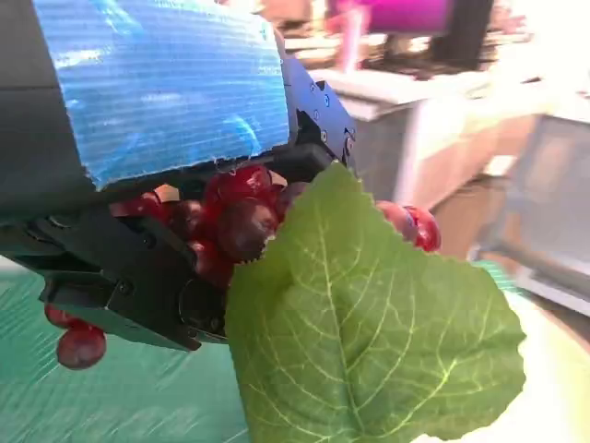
> Can you tell if pixel (47,329) is closer to the camera than pixel (50,418)? Write 1 for yes and 0 for no.
0
> camera to pixel (70,428) distance pls
No need to be exact. Tell me briefly.
Along the camera's viewing axis, pixel (70,428) is 26 cm out.
> Check whether the distance from the camera to pixel (29,309) exceeds 70 cm. Write 1 for yes and 0 for no.
0
> camera to pixel (130,397) distance pls
No need to be exact. Tell me briefly.
The range from the camera to pixel (130,397) is 28 cm.
> Find the distance between pixel (145,378) and the camera. No need to be exact. Tell me briefly.
The depth of pixel (145,378) is 30 cm.
> In this picture, how far from the camera is pixel (192,411)? No need to be exact. Tell me briefly.
The estimated depth of pixel (192,411) from the camera is 28 cm.
